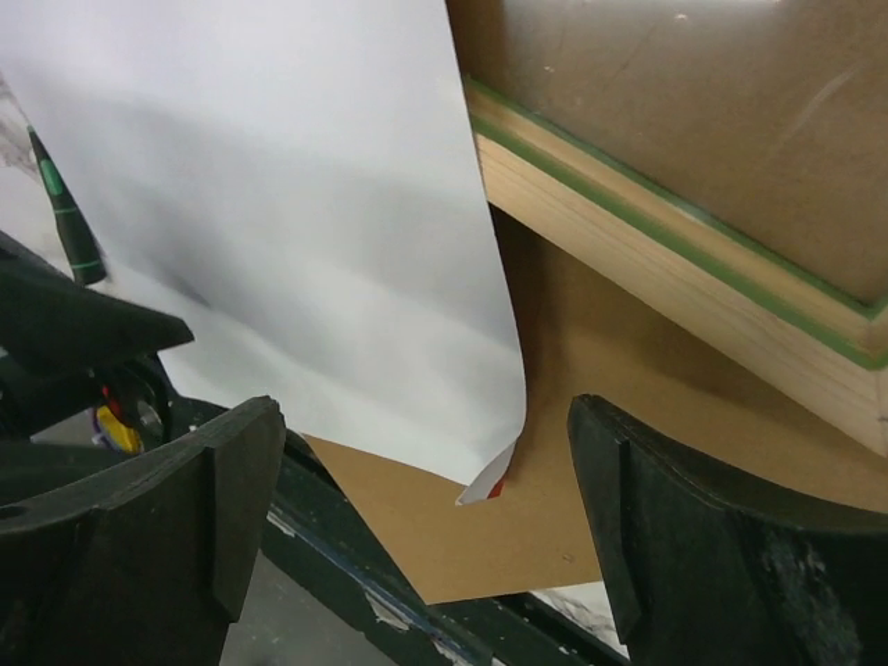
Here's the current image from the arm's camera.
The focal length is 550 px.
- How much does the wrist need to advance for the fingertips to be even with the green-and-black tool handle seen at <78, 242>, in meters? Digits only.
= 0.190
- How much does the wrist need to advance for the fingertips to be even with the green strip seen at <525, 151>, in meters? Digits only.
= 0.048
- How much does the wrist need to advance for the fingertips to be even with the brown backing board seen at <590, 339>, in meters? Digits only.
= 0.030
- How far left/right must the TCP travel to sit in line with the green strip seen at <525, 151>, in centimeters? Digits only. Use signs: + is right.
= 2.7
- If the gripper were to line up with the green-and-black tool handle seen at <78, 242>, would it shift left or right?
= left
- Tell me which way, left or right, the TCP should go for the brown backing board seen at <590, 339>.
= right
